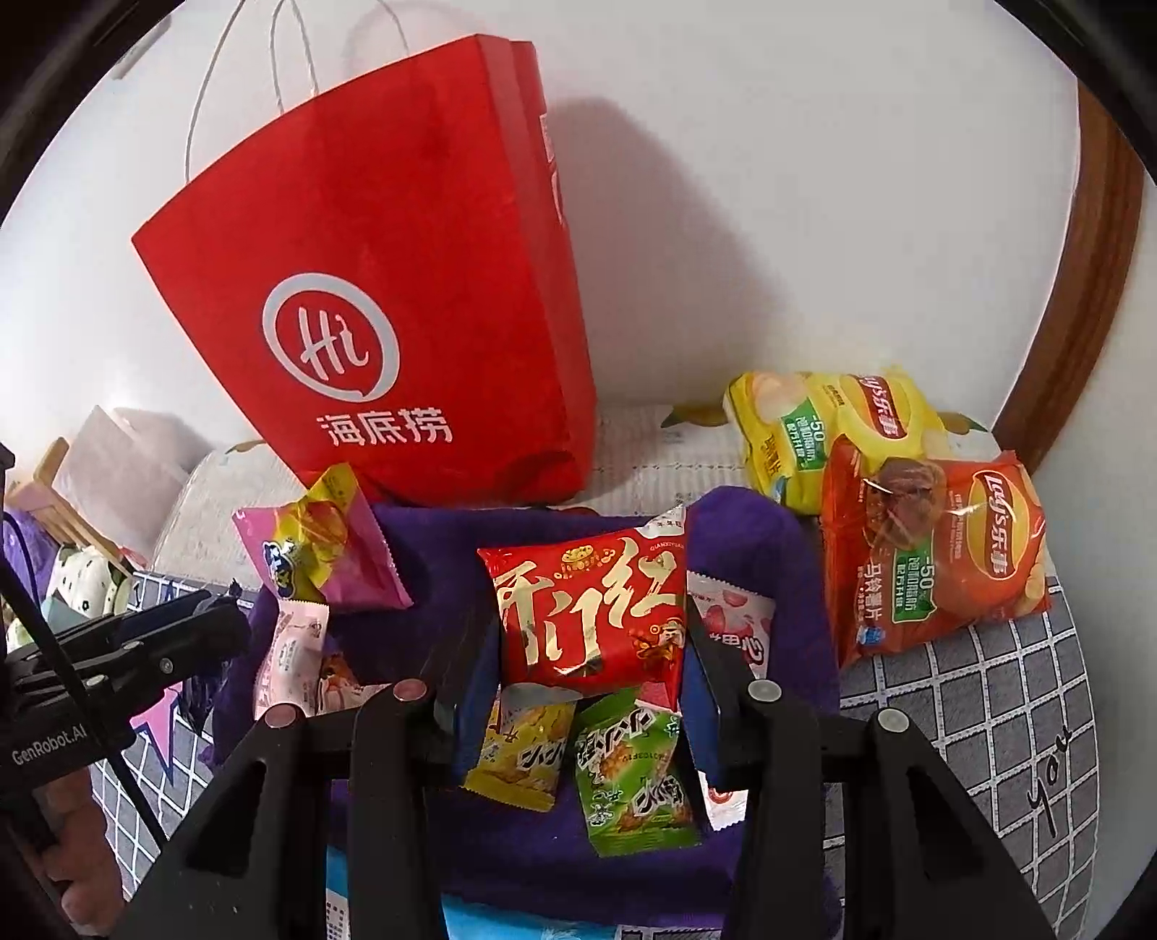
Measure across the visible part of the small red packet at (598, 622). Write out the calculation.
Real size ~ 4.4 cm
Opposite edges: (504, 641), (683, 606)
Apparent size = sqrt((683 - 504)**2 + (641 - 606)**2) = 182 px
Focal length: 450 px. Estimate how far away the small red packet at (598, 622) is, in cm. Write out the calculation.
Distance from the camera = focal length * real size / apparent size = 450 * 4.4 / 182 = 10.9 cm
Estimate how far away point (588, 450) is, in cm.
30.0
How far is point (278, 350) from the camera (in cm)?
19.0
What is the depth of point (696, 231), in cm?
25.3
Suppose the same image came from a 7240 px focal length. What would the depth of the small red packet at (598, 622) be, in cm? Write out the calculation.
Distance from the camera = focal length * real size / apparent size = 7240 * 4.4 / 182 = 175.0 cm
